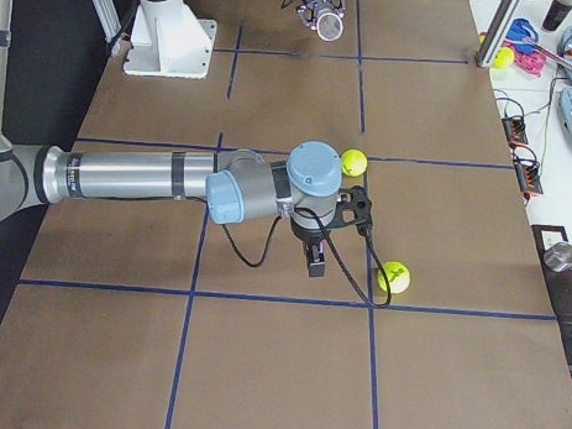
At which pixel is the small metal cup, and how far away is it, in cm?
(559, 257), 107.6 cm
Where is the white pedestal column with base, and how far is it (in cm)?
(167, 40), 137.2 cm
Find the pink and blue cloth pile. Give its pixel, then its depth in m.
(523, 36), 1.641 m
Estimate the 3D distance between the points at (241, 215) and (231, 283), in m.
0.44
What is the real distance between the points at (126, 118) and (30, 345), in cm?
63.4
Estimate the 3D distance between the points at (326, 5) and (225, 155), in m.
0.71
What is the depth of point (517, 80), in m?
1.55
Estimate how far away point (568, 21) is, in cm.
171.4
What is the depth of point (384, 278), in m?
1.00
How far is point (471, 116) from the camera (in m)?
1.32
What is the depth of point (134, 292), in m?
1.02
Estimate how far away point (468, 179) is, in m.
1.19
